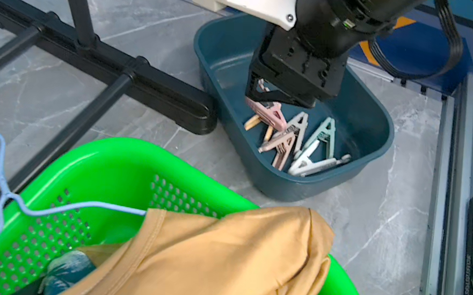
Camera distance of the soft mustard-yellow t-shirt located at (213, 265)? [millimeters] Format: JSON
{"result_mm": 239}

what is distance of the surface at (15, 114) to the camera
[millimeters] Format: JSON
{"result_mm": 427}

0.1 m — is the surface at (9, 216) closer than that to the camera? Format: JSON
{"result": false}

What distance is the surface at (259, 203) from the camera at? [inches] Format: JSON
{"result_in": 15.8}

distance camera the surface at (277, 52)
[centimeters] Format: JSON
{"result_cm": 27.4}

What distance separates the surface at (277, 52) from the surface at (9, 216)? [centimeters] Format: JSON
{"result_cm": 22.8}

